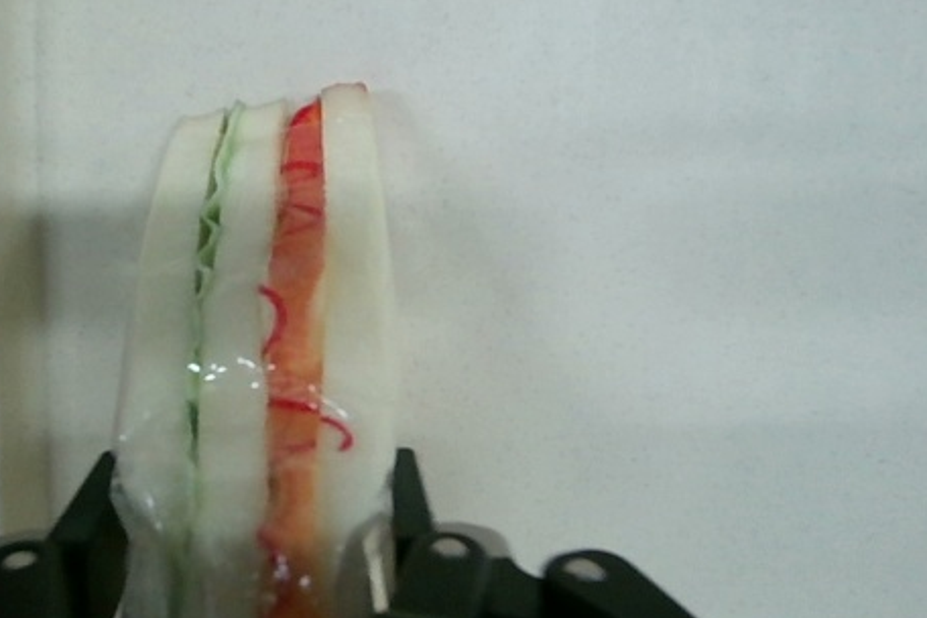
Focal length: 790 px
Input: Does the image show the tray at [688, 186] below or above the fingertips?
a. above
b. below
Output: a
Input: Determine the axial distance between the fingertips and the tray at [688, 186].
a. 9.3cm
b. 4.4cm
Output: b
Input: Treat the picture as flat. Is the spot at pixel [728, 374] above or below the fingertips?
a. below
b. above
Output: b
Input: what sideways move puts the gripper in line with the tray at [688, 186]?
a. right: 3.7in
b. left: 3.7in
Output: a
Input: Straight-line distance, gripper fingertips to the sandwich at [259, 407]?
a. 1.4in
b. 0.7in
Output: a
